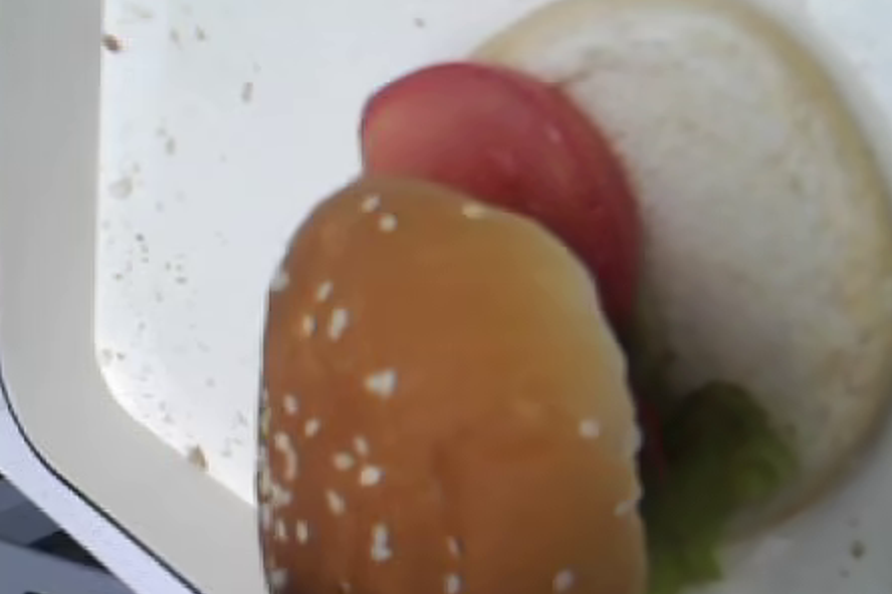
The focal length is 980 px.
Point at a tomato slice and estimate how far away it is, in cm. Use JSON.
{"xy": [493, 133], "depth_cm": 14.3}
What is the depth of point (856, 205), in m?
0.13
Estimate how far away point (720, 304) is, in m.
0.14
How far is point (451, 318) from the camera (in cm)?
10.3
